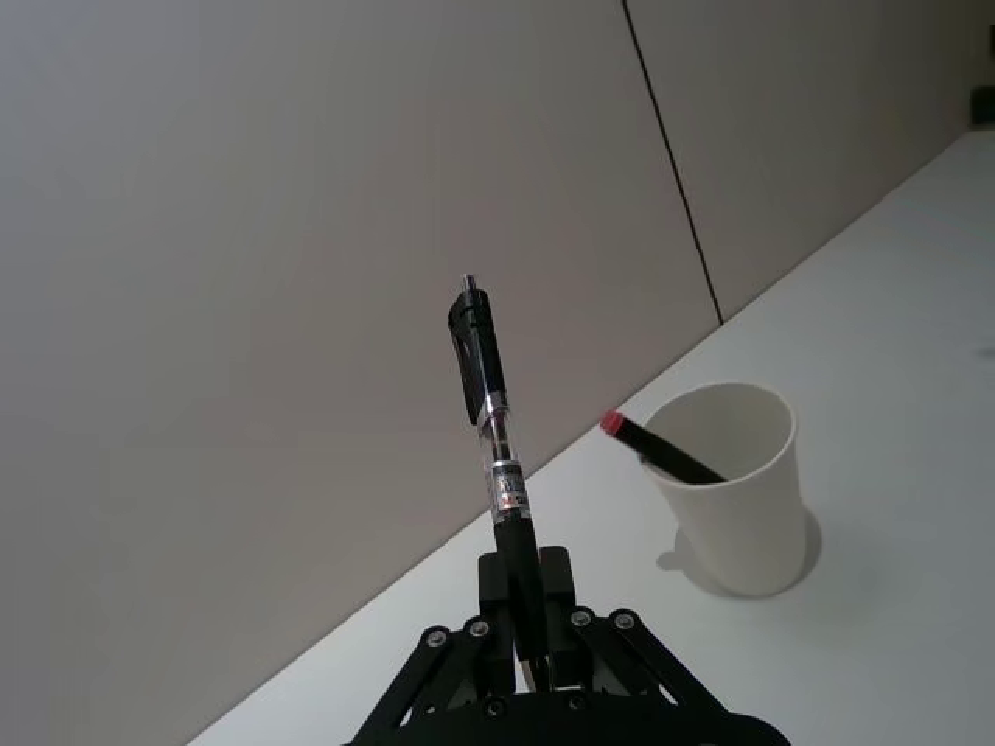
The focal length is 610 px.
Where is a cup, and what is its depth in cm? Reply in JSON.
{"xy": [743, 521], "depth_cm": 32.7}
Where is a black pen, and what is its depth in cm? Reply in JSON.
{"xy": [485, 404], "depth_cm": 18.4}
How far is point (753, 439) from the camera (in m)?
0.38
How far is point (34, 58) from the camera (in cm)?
33.8
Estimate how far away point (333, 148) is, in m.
0.42
